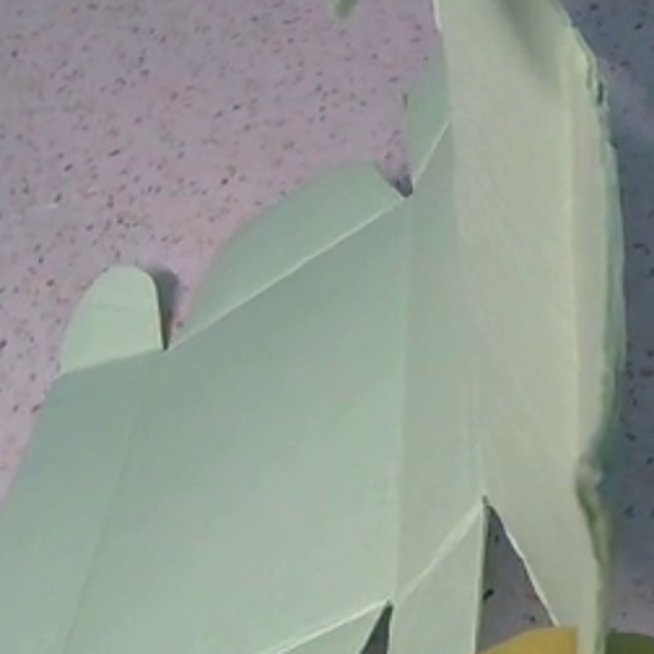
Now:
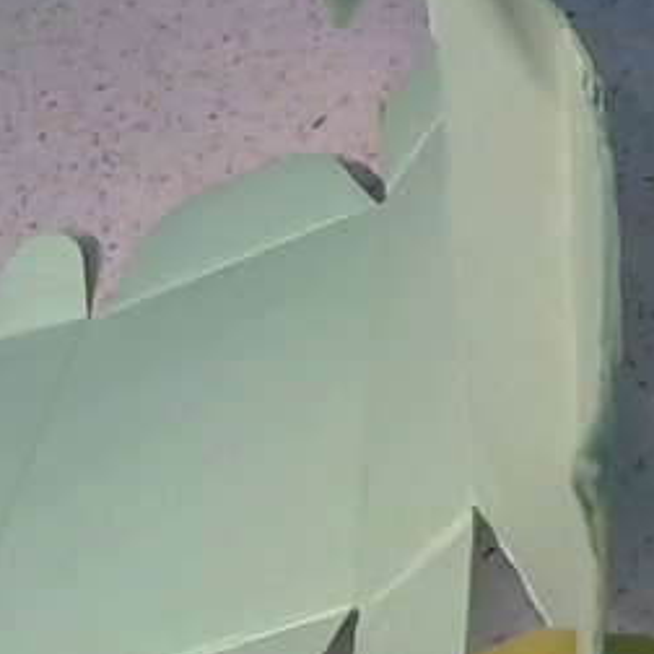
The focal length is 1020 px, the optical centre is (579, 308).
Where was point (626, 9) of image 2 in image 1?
[615, 86]
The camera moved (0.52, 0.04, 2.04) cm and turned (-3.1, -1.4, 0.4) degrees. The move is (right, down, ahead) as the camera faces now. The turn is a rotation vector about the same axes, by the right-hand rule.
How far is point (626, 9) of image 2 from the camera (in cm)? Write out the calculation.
In image 1: (615, 86)
Lens distortion: small
Corrected for the turn = (615, 86) rotated by (3.1, 1.4, -0.4) degrees = (639, 27)
Disparity in y = 27 − 9 = 18 px
Pixels from centre = 27 − 308 = -281 px
Depth = (focal length × move down − pixels from centre × move ahead) ÷ disparity = (1020 × 0.04 − (-281) × 2.04) ÷ 18 = (40.8 − (-573.24)) ÷ 18 = 614.04 ÷ 18 = 34.1 cm
